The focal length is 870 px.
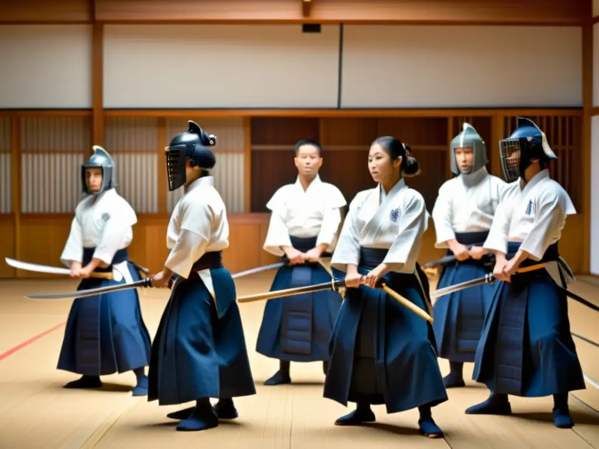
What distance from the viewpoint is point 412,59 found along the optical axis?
988 cm

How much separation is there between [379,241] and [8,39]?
745 cm

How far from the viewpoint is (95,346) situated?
15.4 ft

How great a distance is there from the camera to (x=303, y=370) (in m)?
5.38

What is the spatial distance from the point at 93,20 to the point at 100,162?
542cm

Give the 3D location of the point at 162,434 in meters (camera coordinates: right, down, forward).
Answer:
(-0.60, 0.91, 3.78)

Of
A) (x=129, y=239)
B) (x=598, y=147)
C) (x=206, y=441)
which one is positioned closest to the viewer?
(x=206, y=441)

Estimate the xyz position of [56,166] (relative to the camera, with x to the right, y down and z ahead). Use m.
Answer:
(-2.79, -0.66, 9.98)

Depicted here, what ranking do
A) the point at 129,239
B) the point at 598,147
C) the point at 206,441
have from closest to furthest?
the point at 206,441, the point at 129,239, the point at 598,147

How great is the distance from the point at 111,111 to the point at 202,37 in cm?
134

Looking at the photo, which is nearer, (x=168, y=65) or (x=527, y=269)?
(x=527, y=269)

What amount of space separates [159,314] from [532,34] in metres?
5.42

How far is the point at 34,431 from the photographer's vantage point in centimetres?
387

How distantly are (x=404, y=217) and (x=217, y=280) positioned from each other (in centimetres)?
88

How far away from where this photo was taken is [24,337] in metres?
6.29

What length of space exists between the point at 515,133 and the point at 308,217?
147 centimetres

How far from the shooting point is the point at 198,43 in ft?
32.5

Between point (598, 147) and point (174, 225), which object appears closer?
point (174, 225)

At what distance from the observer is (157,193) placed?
396 inches

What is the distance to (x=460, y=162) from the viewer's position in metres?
5.23

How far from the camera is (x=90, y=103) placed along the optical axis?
9.94 metres

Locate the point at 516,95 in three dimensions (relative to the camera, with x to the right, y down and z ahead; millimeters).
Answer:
(2470, -1470, 9906)

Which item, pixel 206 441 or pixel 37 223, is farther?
pixel 37 223
